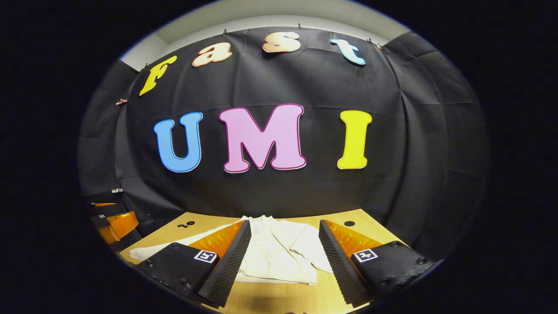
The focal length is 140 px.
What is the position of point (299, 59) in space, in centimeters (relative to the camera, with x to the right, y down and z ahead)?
(9.9, -59.8, 53.9)

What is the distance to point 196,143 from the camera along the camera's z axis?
1.862 feet

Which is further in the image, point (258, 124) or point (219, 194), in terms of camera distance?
point (219, 194)

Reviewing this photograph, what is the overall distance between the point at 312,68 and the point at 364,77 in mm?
322

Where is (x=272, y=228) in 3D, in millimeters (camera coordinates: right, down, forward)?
(-36, 358, 583)

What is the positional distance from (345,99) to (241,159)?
0.589m

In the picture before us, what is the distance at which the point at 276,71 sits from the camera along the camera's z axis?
54.7cm

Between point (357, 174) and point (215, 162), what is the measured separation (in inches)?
27.33

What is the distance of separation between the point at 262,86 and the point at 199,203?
0.768 m

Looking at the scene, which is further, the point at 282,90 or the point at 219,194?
the point at 219,194

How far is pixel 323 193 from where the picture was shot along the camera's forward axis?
2.106 feet

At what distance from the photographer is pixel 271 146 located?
57.9 cm

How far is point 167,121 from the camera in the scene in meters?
0.516

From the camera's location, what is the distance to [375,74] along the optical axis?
551 millimetres

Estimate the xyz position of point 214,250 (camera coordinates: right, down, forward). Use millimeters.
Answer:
(-51, 79, 77)

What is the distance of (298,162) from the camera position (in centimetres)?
59.4

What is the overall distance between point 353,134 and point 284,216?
58.7 centimetres

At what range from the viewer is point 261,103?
0.560 meters

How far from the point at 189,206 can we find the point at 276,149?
0.642 metres

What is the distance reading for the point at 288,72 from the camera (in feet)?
1.800

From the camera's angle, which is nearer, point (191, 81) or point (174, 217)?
point (191, 81)
